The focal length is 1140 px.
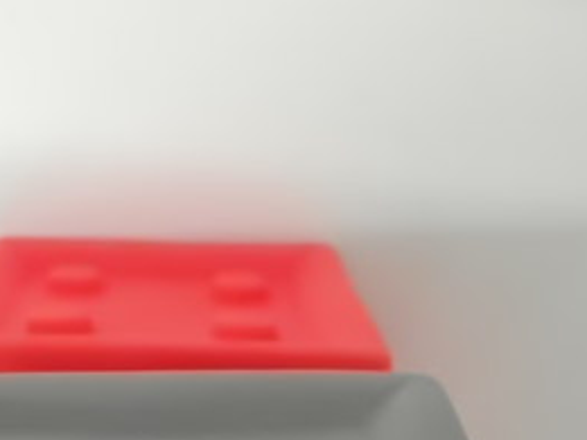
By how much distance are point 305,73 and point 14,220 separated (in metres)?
0.05

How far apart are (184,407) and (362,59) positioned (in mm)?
84

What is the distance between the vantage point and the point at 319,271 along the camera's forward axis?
163mm

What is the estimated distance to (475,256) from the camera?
180 mm

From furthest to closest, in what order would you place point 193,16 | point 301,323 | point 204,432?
point 193,16, point 301,323, point 204,432

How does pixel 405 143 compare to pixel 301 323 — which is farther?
pixel 405 143

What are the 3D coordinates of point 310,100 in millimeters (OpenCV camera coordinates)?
(2, -18, 173)

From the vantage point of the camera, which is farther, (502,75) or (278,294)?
(502,75)

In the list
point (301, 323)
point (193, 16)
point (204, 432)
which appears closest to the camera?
point (204, 432)

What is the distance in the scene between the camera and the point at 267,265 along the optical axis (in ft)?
0.55

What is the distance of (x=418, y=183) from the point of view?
0.581 feet

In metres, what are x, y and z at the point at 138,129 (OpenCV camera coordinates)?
(-0.023, -0.013, 0.171)

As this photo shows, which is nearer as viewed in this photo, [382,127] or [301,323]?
[301,323]

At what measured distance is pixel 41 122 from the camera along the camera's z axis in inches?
6.68

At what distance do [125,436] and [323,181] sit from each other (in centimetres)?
8.3

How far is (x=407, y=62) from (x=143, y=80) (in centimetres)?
3.9

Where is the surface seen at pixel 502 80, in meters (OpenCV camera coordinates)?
(0.030, -0.020, 0.176)

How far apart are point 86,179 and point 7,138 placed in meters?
0.01

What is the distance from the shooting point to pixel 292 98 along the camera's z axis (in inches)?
6.81

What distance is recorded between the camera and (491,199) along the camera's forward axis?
0.586 feet

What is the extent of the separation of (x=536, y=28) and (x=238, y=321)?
68 millimetres

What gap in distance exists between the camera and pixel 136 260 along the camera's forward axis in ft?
0.55

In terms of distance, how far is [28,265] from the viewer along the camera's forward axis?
0.16 meters
